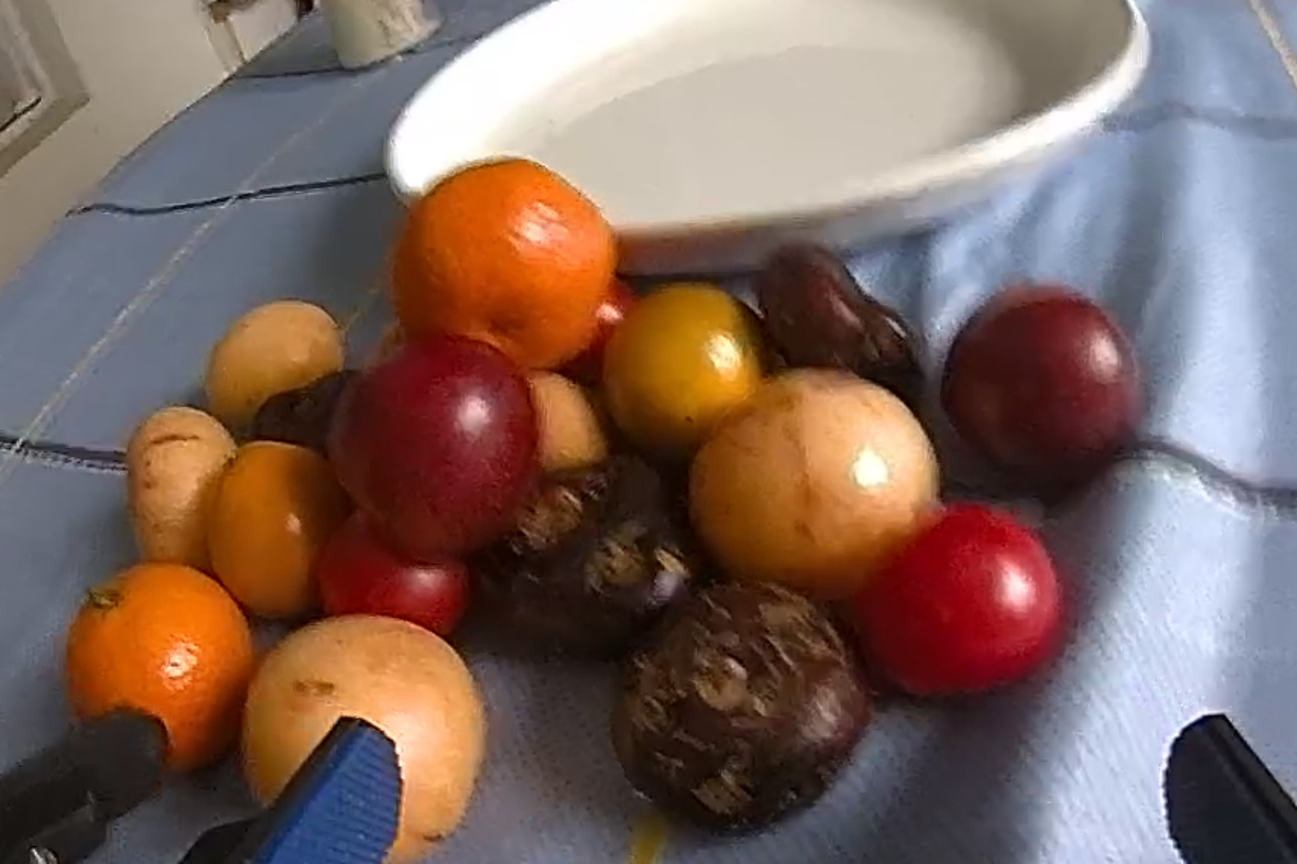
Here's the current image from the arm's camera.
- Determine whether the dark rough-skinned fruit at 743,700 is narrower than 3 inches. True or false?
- True.
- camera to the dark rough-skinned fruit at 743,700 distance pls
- 0.140 metres.
